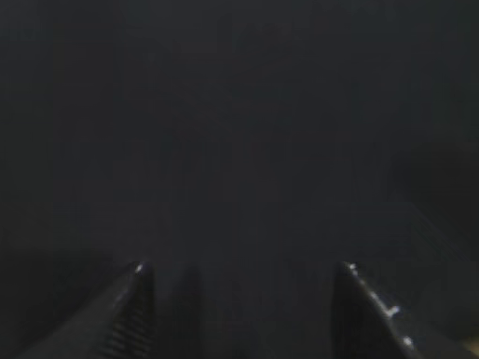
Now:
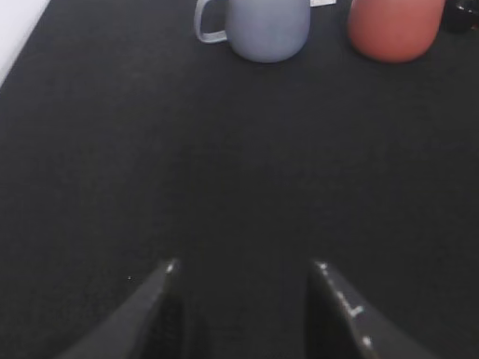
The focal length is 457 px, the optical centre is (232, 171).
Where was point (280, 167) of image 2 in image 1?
[156, 75]
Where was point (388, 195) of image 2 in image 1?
[272, 80]
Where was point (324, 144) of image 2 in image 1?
[198, 38]
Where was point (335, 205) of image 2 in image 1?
[222, 103]
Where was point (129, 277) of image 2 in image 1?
[18, 239]
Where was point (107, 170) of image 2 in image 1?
out of view
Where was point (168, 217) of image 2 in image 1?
[44, 161]
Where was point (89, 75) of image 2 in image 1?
out of view
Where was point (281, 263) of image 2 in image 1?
[180, 179]
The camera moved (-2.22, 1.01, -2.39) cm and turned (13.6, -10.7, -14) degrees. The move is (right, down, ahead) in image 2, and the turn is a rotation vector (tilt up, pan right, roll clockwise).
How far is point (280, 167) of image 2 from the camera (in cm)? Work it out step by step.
Same point in image 1: (156, 75)
Lens distortion: small
Corrected for the turn = (156, 75) rotated by (-13.6, 10.7, 14) degrees = (254, 180)
Shift in x = 254 - 280 = -26 px
Pixels from centre = 254 - 232 = 22 px
Depth = (focal length * move right - pixels from centre * move ahead) / shift = (457 * (-2.22) - 22 * (-2.39)) / (-26) = (-1014.54 - (-52.58)) / (-26) = -961.96 / (-26) = 37.0 cm
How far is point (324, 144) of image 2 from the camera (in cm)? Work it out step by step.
Same point in image 1: (198, 38)
Lens distortion: small
Corrected for the turn = (198, 38) rotated by (-13.6, 10.7, 14) degrees = (302, 155)
Shift in x = 302 - 324 = -22 px
Pixels from centre = 302 - 232 = 70 px
Depth = (focal length * move right - pixels from centre * move ahead) / shift = (457 * (-2.22) - 70 * (-2.39)) / (-22) = (-1014.54 - (-167.3)) / (-22) = -847.24 / (-22) = 38.5 cm
